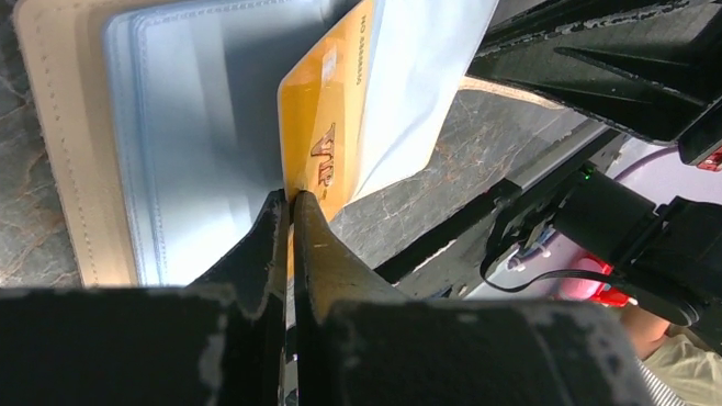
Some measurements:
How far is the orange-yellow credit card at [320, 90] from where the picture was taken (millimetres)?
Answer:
Approximately 136 mm
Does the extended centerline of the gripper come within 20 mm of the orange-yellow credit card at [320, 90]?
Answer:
No
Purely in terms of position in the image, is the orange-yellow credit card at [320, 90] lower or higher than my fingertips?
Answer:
Higher
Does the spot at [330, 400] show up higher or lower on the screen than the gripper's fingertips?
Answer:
Lower
